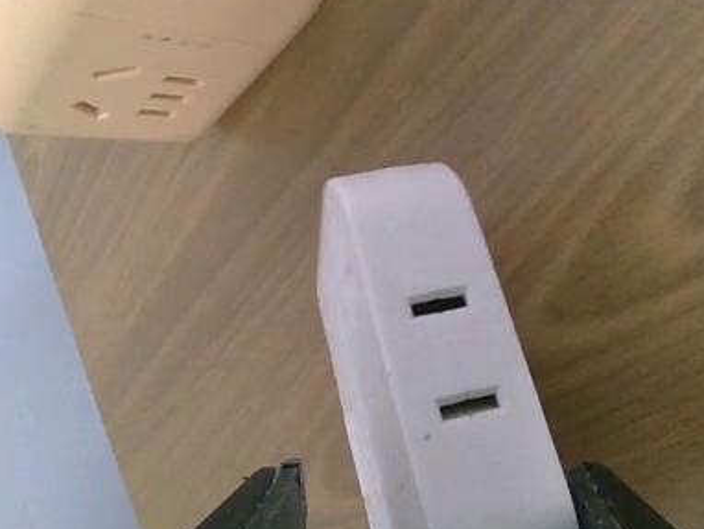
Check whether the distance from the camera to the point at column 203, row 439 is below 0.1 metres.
no
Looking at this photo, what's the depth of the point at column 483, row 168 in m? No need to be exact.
0.12
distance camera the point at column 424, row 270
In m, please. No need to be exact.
0.09
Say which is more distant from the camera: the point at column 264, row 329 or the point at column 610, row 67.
point at column 264, row 329
